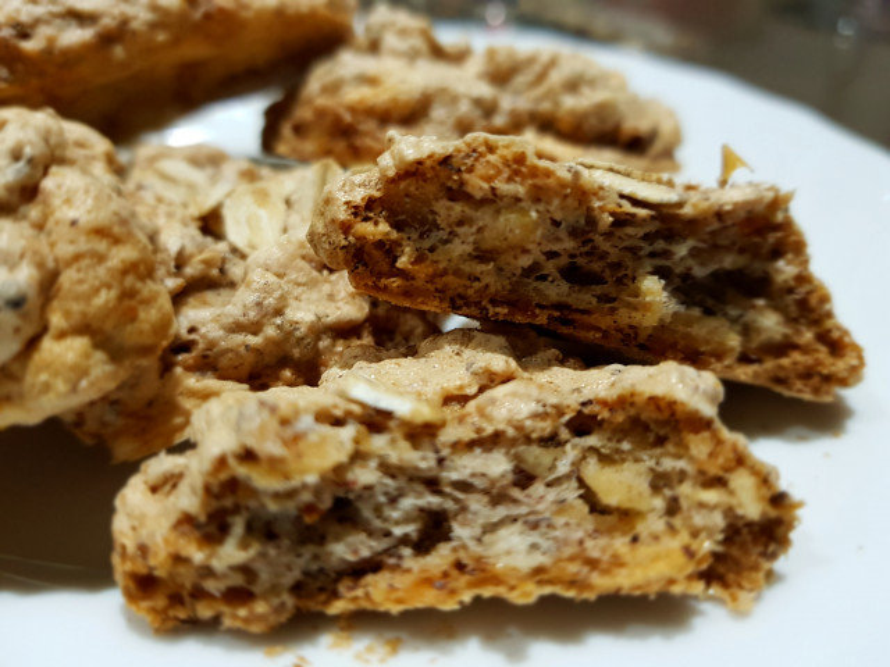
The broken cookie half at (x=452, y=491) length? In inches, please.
About 2.4 inches.
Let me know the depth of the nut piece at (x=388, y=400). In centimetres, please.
Maybe 10.5 centimetres.
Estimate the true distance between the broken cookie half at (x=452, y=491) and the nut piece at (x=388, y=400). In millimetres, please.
About 10 millimetres apart.
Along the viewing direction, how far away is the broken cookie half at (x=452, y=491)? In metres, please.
The depth is 0.108 metres.
